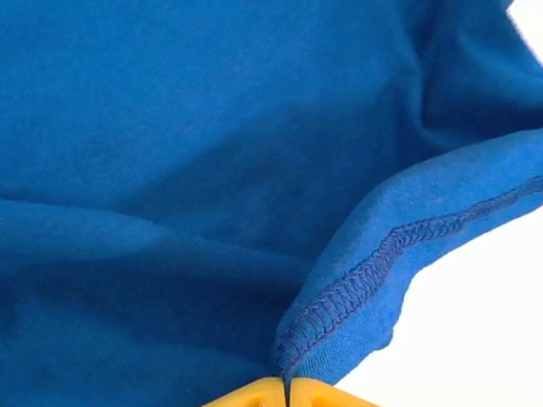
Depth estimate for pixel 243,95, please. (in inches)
6.2 inches
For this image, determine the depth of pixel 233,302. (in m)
0.146 meters
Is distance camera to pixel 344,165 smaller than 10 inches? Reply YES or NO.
YES
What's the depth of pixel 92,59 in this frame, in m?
0.134 meters
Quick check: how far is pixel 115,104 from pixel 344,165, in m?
0.082 meters
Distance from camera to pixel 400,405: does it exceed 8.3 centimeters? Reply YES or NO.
YES
